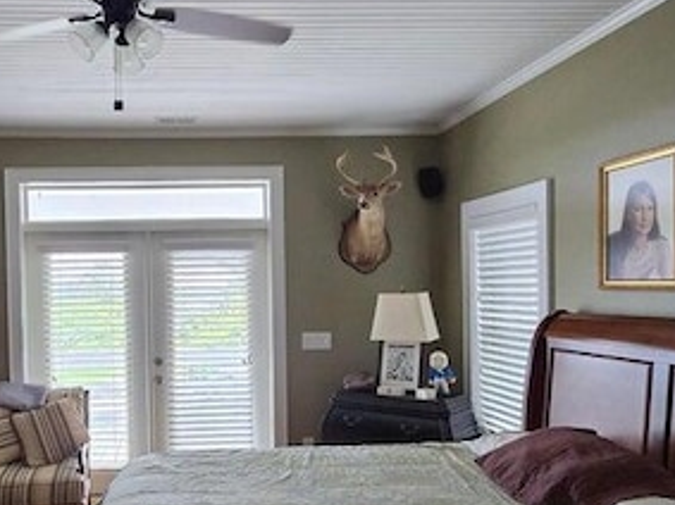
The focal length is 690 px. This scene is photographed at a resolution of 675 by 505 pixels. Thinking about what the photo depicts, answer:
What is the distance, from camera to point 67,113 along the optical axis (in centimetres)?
411

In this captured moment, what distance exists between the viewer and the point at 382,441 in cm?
419

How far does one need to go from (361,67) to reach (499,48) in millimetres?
657

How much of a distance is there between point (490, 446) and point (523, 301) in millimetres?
1259

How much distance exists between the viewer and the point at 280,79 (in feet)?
12.6

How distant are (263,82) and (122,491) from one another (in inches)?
92.9

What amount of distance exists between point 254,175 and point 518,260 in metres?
1.81

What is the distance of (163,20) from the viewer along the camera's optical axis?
221 cm

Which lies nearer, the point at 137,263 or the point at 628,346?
the point at 628,346

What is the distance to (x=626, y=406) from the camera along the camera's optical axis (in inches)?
113

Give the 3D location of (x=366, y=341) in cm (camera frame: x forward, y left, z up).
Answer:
(496, -16, -64)

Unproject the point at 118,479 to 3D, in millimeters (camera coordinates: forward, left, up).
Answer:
(2569, 869, -905)

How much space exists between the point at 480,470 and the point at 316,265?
231 centimetres

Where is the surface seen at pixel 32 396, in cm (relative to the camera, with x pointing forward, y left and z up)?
(389, 186, -88)

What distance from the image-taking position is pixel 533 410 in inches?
136

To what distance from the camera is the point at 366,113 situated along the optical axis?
472cm

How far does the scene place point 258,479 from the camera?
104 inches

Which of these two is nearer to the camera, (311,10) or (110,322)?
(311,10)

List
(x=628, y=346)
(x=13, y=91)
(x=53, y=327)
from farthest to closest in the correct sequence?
(x=53, y=327), (x=13, y=91), (x=628, y=346)

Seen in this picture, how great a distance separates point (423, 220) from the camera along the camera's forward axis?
5113mm

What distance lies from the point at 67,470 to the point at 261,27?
258 cm

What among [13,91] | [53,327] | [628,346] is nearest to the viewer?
[628,346]
